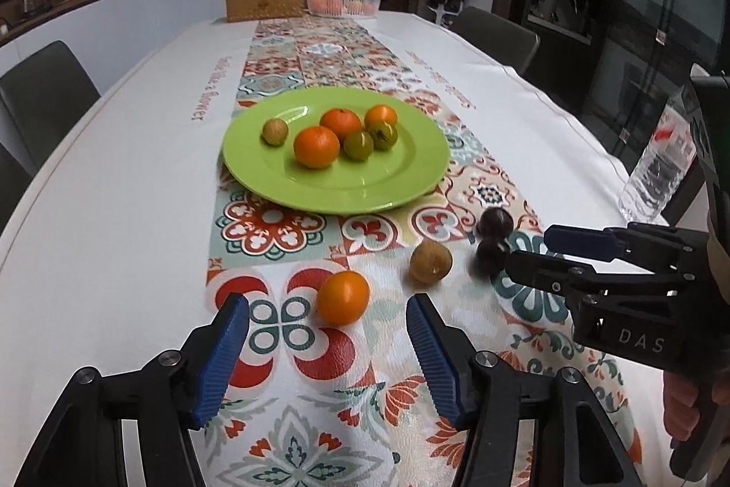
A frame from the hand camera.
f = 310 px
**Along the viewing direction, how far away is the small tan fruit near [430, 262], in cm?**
The depth is 18.9 centimetres.

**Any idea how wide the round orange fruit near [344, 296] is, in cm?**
Probably around 3.4 centimetres.

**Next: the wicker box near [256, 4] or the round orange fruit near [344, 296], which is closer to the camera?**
Going with the round orange fruit.

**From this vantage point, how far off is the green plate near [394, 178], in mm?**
The green plate near [394, 178] sits about 263 millimetres away.

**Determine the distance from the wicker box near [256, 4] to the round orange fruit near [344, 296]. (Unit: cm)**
98.8 centimetres or so.

